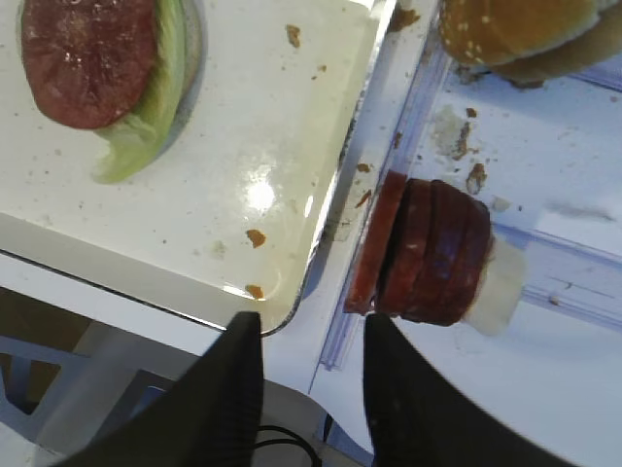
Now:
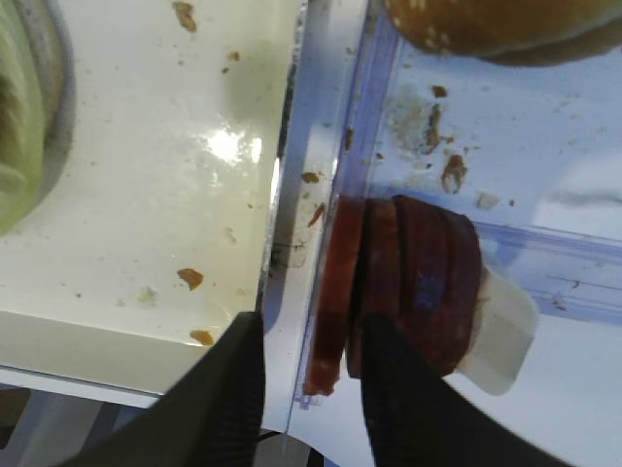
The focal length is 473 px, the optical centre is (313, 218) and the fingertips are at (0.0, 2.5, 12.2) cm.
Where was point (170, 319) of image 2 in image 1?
[232, 272]
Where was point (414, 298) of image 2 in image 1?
[437, 244]
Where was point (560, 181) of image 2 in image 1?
[559, 196]
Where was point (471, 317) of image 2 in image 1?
[479, 272]
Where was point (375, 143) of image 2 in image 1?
[417, 147]
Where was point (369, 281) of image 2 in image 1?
[406, 225]
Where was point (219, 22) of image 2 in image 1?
[316, 43]
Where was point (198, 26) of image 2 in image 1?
[301, 44]
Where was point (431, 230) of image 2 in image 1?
[454, 199]
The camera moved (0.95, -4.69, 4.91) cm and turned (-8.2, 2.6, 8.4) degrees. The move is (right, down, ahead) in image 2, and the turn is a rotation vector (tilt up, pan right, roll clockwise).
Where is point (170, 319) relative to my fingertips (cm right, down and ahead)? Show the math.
Match in image 1: (232, 272)
Lens distortion: small
With the camera's turn undone = (232, 272) rotated by (8.2, -2.6, -8.4) degrees = (214, 217)
Parallax in y = 217 - 319 = -102 px
Pixels from centre = 217 - 218 = -1 px
Depth = (focal length * move down - pixels from centre * move ahead) / parallax = (473 * (-4.69) - (-1) * 4.91) / (-102) = (-2218.37 - (-4.91)) / (-102) = -2213.46 / (-102) = 21.7 cm
Right of the camera = (x - centre x) * depth / focal length = (170 - 313) * 21.7 / 473 = -6.6 cm
Down from the camera = (y - centre y) * depth / focal length = (319 - 218) * 21.7 / 473 = 4.6 cm
From the fingertips = (right, down, depth) - fingertips = (-6.6, 4.6, 21.7) - (0.0, 2.5, 12.2) = (-6.6, 2.1, 9.5) cm
Would closing now pinch that exact spot? no
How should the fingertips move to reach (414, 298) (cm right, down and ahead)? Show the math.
Match in image 1: (437, 244)
Lens distortion: small
With the camera's turn undone = (437, 244) rotated by (8.2, -2.6, -8.4) degrees = (412, 160)
Parallax in y = 160 - 298 = -138 px
Pixels from centre = 160 - 218 = -58 px
Depth = (focal length * move down - pixels from centre * move ahead) / parallax = (473 * (-4.69) - (-58) * 4.91) / (-138) = (-2218.37 - (-284.78)) / (-138) = -1933.59 / (-138) = 14.0 cm
Right of the camera = (x - centre x) * depth / focal length = (414 - 313) * 14.0 / 473 = 3.0 cm
Down from the camera = (y - centre y) * depth / focal length = (298 - 218) * 14.0 / 473 = 2.4 cm
From the fingertips = (right, down, depth) - fingertips = (3.0, 2.4, 14.0) - (0.0, 2.5, 12.2) = (3.0, -0.1, 1.8) cm
Would closing now pinch that exact spot? no
